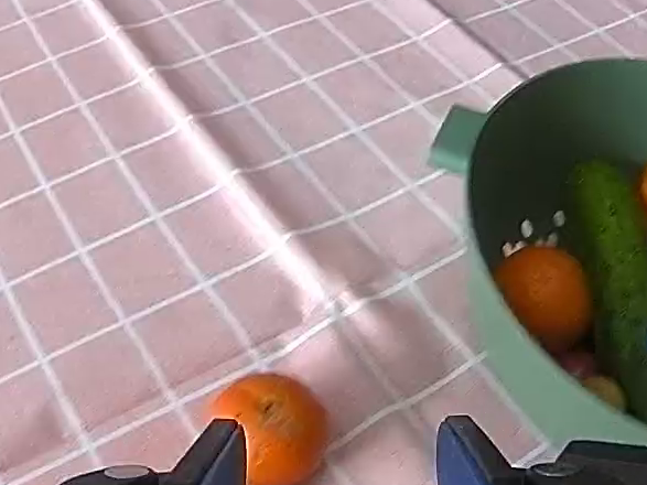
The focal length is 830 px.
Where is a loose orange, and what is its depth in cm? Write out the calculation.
Location: (276, 432)
Endpoints: (247, 374), (305, 483)
Apparent span = √((305 − 247)² + (483 − 374)²) = 123 px
True span ≈ 4.4 cm
Distance = focal length × true span / apparent span = 830 × 4.4 / 123 = 29.7 cm
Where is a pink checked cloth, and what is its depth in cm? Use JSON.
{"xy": [6, 190], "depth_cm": 38.4}
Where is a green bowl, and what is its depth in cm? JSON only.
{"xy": [612, 118], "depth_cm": 36.3}
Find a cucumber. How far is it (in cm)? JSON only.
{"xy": [623, 278], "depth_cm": 31.4}
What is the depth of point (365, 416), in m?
0.32
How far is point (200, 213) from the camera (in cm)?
38.3
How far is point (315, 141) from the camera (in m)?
0.42
